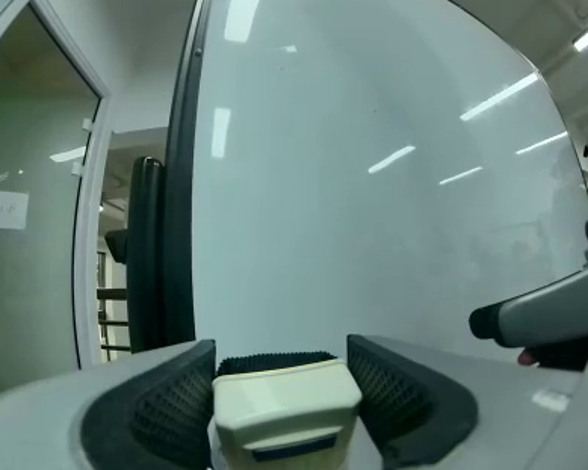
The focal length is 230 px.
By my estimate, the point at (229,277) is 0.143 meters from the camera.
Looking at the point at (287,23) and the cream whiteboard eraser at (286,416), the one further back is the point at (287,23).
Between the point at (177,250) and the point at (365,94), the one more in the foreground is the point at (177,250).
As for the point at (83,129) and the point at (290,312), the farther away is the point at (83,129).
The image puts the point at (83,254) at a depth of 1.034 meters.
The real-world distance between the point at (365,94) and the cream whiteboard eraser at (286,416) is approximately 0.251 meters.
